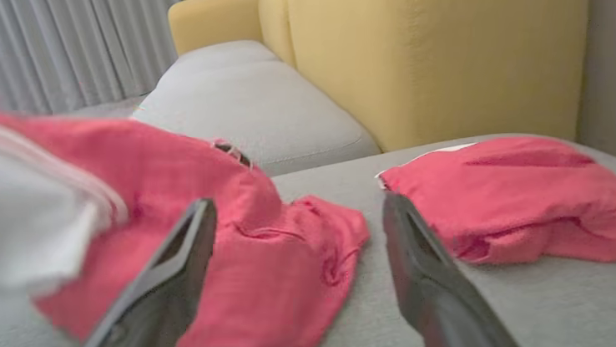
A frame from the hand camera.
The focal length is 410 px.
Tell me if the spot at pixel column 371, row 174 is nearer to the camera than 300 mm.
no

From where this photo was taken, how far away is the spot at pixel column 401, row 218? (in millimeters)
From where the picture was taken, the spot at pixel column 401, row 218 is about 98 mm away.

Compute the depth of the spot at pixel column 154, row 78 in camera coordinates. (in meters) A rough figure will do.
The camera is separated from the spot at pixel column 154, row 78 by 3.66 m.

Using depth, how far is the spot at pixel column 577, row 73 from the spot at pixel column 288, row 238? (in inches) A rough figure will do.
The spot at pixel column 577, row 73 and the spot at pixel column 288, row 238 are 25 in apart.

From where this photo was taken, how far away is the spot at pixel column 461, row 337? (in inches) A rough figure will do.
The spot at pixel column 461, row 337 has a depth from the camera of 3 in.

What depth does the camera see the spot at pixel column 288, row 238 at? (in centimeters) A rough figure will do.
The spot at pixel column 288, row 238 has a depth from the camera of 26 cm.

